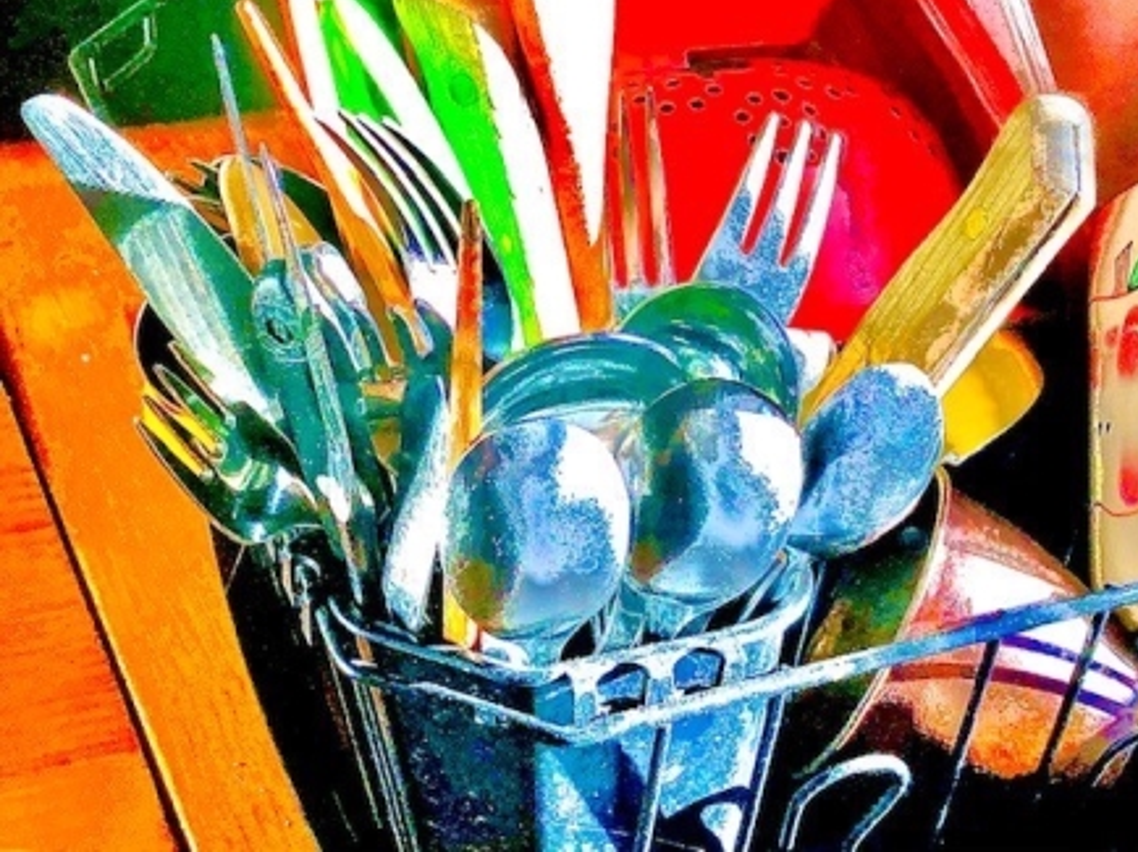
> Is it the case that the salad fork @ (774, 239) lies farther from the camera than the spoon @ (704, 502)? Yes or no?
Yes.
> Is it the case that the knife blade @ (161, 247) lies farther from the camera than the fork @ (638, 211)? Yes or no?
No.
> Is it the case that the spot at (69, 688) lies farther from the camera than the spot at (530, 698)? Yes or no?
Yes.
> Is it the case that the spot at (903, 171) lies farther from the camera than the knife @ (491, 142)? Yes or no?
Yes.
> what is distance of the spot at (1076, 74) to the camera
82.5 centimetres.
> Checking: how far is the knife blade @ (161, 247) from the knife @ (491, 142)?
9.1 centimetres.
> What distance is there between the fork @ (638, 211) and the spoon @ (704, 502)?
19.3 centimetres.
